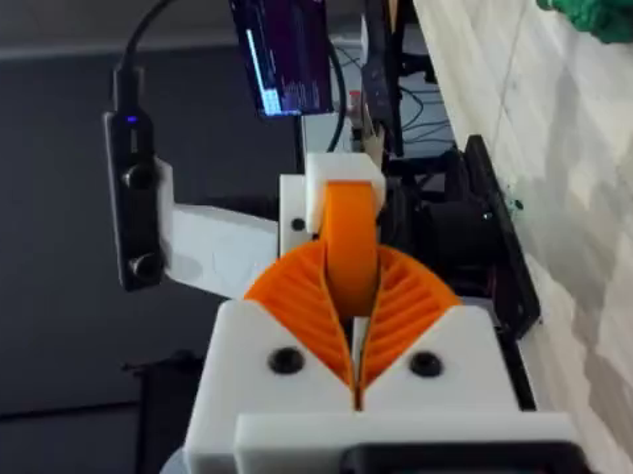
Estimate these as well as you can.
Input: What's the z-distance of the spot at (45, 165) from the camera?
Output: Its depth is about 262.0 centimeters.
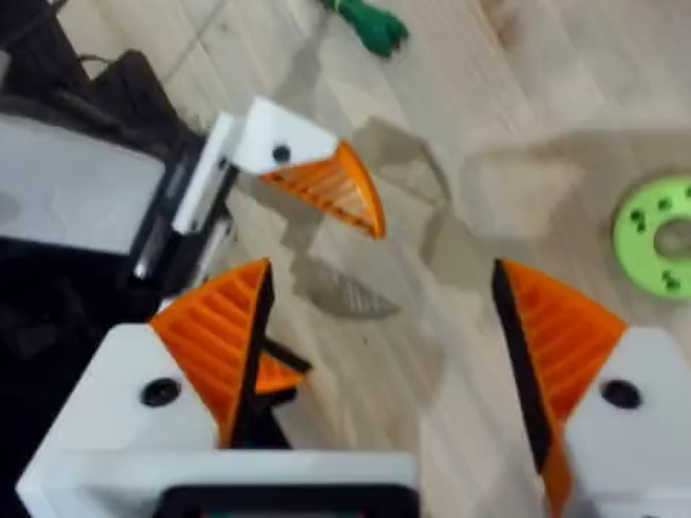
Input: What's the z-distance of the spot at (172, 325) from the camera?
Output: Its depth is about 17.4 centimeters.
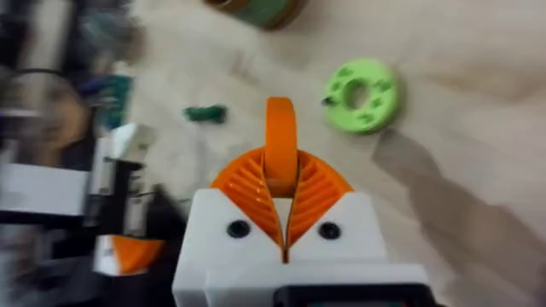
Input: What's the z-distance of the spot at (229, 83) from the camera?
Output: Its depth is about 54.9 centimeters.
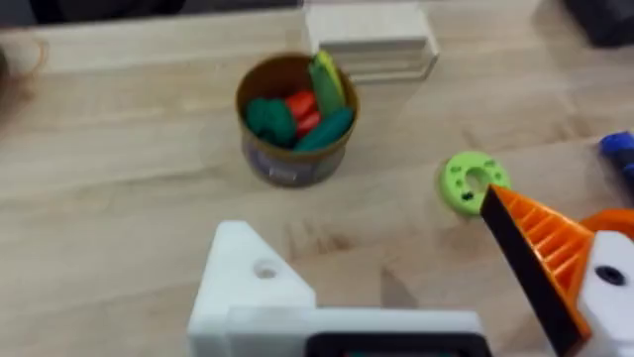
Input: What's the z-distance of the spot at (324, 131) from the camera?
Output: Its depth is about 40.0 centimeters.
